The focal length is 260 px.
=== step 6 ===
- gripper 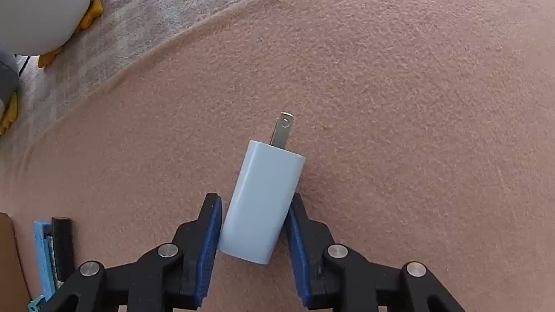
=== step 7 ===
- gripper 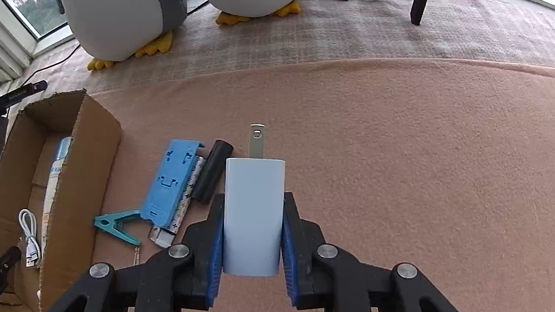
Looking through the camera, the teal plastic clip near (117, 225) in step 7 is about 8 in away.
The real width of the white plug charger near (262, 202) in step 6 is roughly 1 in.
